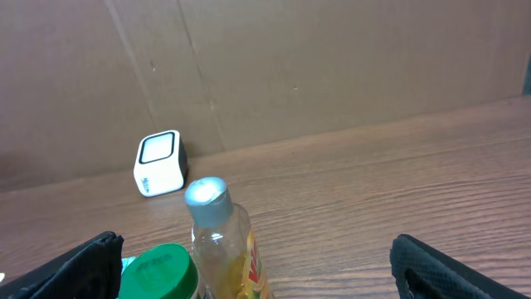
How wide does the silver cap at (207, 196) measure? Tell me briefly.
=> I'd put it at 2.9 cm.
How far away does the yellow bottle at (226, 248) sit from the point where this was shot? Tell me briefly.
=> Estimated at 19.3 cm.
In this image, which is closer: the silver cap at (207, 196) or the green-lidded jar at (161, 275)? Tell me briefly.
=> The silver cap sits closer.
